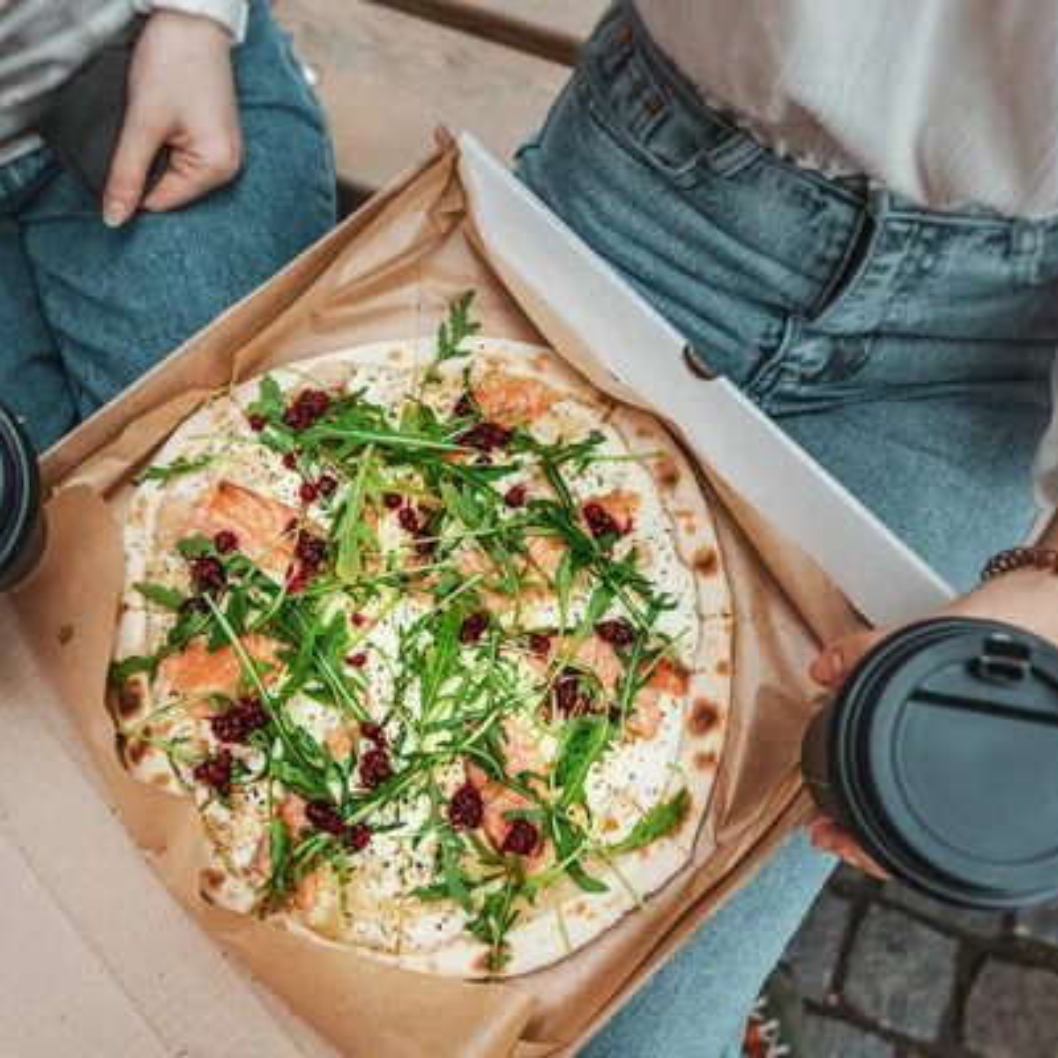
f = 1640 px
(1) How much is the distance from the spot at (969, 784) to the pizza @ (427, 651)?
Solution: ~9.1 inches
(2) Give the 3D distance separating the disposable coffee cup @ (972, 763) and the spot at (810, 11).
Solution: ~10.0 inches
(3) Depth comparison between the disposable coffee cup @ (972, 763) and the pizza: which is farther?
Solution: The pizza
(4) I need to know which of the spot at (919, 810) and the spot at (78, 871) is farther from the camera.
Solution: The spot at (78, 871)
